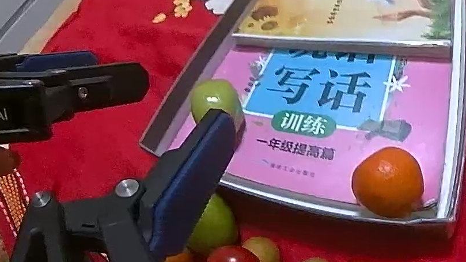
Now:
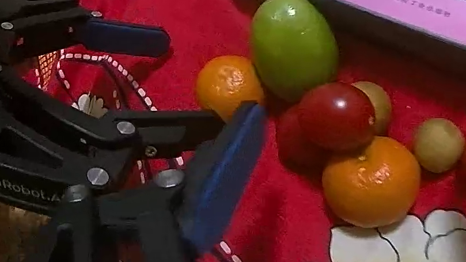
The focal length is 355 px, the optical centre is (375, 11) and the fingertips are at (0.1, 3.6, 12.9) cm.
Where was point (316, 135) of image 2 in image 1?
out of view
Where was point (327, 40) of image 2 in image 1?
[221, 212]
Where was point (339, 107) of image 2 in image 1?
out of view
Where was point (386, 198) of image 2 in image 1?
out of view
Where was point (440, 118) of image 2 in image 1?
[315, 257]
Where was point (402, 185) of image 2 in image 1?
out of view
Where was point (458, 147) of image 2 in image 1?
out of view
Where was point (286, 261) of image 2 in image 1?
out of view
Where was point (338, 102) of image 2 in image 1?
[232, 259]
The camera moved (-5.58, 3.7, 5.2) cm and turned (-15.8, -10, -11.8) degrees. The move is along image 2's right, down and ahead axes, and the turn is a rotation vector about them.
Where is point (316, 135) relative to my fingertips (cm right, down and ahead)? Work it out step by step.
In image 1: out of view, so can't triangulate
Depth by eye: about 13.1 cm
Right of the camera: about -2.3 cm
Down from the camera: about 4.8 cm
From the fingertips = (right, down, depth) - fingertips = (-2.3, 4.8, 13.1) - (0.1, 3.6, 12.9) = (-2.4, 1.2, 0.2) cm
If I closed now, would that point be between the fingertips? maybe
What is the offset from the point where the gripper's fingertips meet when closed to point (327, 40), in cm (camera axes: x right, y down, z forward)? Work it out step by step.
In image 1: (221, 212)
Lens distortion: too large to triangulate
Depth by eye: about 16.5 cm
Right of the camera = (x - centre x) * depth / focal length = (327 - 375) * 16.5 / 355 = -2.2 cm
Down from the camera = (y - centre y) * depth / focal length = (40 - 11) * 16.5 / 355 = 1.3 cm
From the fingertips = (right, down, depth) - fingertips = (-2.2, 1.3, 16.5) - (0.1, 3.6, 12.9) = (-2.3, -2.3, 3.6) cm
If I closed now, would that point be between the fingertips? no
